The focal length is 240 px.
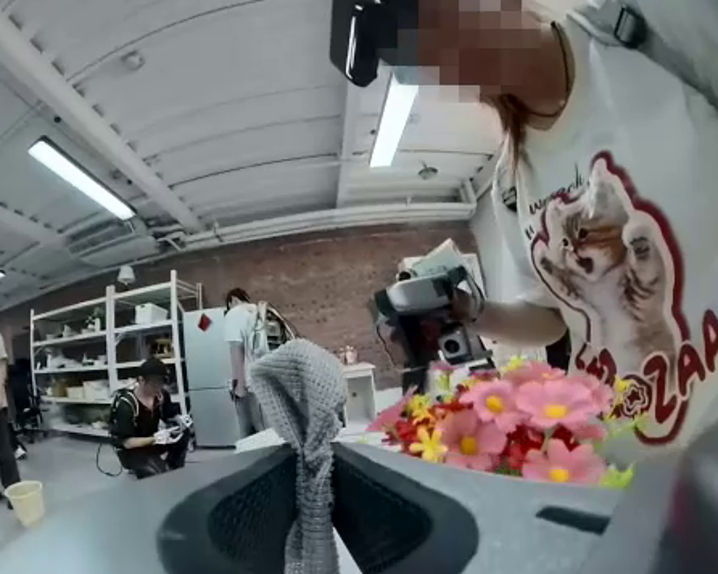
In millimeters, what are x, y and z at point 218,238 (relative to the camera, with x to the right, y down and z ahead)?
(-1793, -683, 2830)

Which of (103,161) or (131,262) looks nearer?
(103,161)

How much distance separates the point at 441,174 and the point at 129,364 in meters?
4.581

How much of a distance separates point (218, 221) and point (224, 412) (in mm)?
2629

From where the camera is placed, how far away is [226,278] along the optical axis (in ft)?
9.839

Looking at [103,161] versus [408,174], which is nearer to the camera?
[103,161]

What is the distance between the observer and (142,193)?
209.9 cm

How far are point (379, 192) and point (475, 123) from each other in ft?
4.811

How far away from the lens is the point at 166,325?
7.319 feet

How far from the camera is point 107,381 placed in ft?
6.187

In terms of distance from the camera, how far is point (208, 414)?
2.050 meters

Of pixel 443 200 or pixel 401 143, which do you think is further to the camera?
pixel 443 200

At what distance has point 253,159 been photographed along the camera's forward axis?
2.286 metres

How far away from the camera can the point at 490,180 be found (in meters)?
3.058

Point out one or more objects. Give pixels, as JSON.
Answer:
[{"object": "cloth", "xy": [305, 433]}]

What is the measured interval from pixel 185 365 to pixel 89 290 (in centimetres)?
261.7

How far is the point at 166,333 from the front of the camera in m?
2.490

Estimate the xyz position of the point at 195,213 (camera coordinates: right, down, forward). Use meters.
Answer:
(-2.134, -1.078, 2.792)
